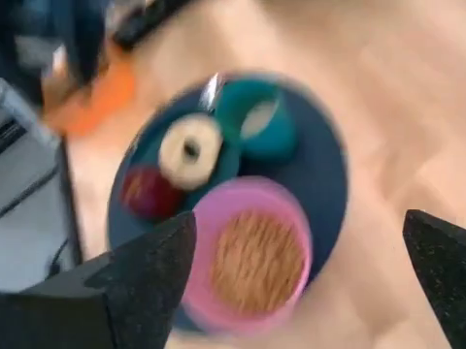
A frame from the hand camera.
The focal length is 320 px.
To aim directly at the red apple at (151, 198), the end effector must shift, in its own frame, down.
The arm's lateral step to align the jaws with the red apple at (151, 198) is 16.2 centimeters left.
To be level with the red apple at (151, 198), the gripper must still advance 27.4 centimeters.
